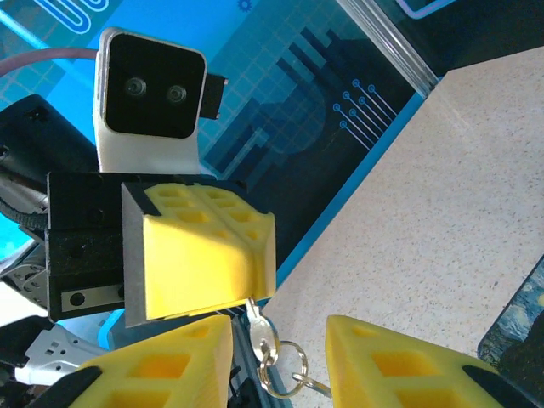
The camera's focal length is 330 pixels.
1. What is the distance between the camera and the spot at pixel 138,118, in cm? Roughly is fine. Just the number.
15
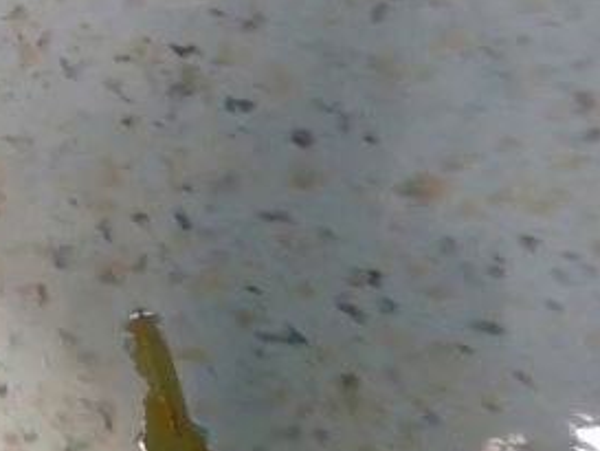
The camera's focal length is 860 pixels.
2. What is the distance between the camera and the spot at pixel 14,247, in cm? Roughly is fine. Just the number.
10
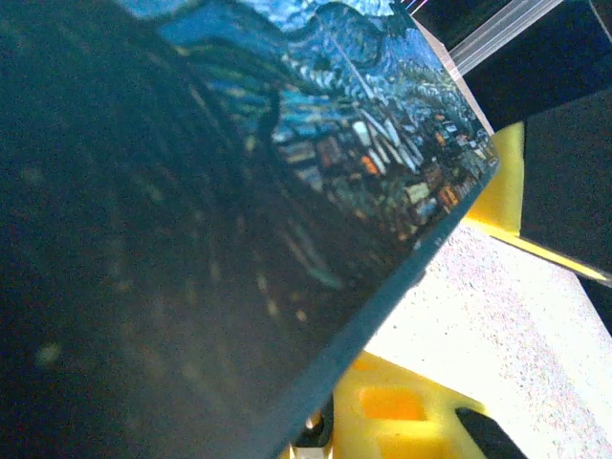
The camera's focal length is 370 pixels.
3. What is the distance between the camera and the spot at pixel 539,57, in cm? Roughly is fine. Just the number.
62
